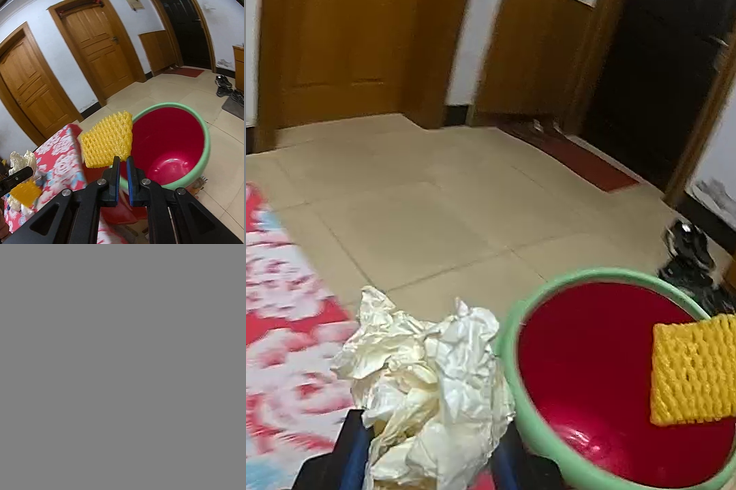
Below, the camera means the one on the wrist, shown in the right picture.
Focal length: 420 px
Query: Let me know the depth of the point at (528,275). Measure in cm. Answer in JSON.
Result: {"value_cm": 130.9}
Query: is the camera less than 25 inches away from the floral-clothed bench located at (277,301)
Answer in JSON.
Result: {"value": true}
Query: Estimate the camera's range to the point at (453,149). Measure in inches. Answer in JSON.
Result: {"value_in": 77.9}
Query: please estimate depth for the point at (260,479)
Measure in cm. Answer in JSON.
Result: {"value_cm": 15.9}
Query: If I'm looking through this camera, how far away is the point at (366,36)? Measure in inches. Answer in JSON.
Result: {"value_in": 71.2}
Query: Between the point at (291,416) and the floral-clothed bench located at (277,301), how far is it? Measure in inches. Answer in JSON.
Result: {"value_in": 3.7}
